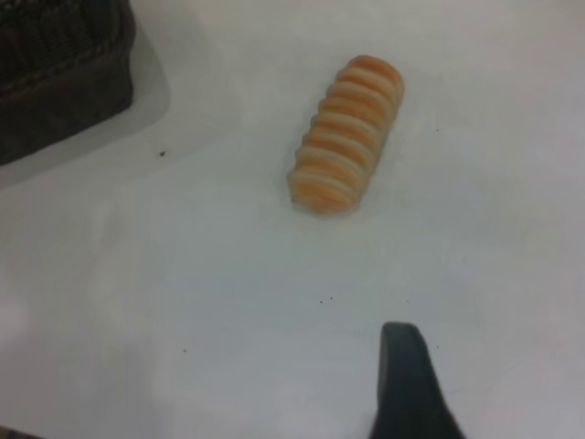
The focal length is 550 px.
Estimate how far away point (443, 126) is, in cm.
48.7
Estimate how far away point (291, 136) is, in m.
0.492
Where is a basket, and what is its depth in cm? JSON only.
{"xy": [66, 81], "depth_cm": 42.4}
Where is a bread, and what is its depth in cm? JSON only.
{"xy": [338, 155], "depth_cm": 43.4}
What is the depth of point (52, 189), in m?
0.486
